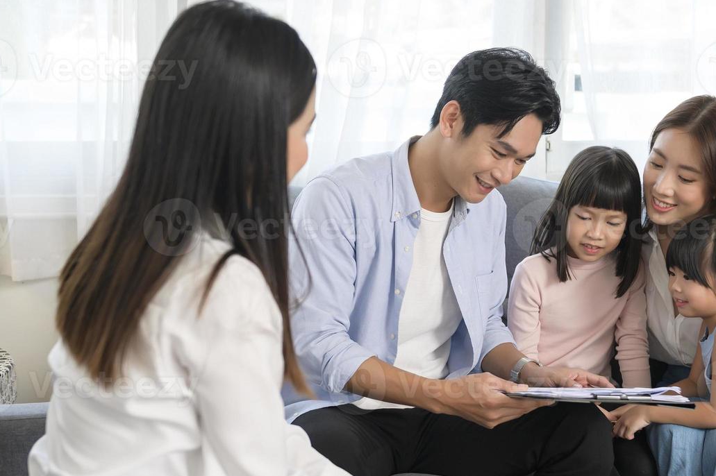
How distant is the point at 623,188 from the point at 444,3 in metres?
1.09

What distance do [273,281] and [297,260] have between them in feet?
2.28

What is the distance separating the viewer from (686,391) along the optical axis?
1953mm

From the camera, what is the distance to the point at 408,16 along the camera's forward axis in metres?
2.76

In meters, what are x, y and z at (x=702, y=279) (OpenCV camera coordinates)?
(0.69, 0.08, 1.81)

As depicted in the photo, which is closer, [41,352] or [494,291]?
[494,291]

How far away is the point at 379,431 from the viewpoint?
5.98 feet

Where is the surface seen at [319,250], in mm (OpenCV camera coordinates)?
(-75, 24, 1834)

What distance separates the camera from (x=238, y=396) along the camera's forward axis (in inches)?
42.1

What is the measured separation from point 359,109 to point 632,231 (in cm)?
100

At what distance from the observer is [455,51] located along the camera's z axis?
285 centimetres

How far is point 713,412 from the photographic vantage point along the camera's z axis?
1.77 m

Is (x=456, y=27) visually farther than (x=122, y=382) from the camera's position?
Yes

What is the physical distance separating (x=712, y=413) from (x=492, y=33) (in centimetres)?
149

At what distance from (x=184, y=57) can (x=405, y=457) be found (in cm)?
101

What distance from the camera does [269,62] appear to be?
1112 millimetres

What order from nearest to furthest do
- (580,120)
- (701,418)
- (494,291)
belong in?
1. (701,418)
2. (494,291)
3. (580,120)

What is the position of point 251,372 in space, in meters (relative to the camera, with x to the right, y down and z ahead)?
(-0.12, 0.16, 1.08)

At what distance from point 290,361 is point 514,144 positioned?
79cm

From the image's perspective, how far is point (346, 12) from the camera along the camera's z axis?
2711 mm

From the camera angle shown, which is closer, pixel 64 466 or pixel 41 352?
pixel 64 466

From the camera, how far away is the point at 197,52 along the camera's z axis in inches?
43.4

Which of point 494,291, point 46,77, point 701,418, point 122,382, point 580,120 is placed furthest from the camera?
point 580,120
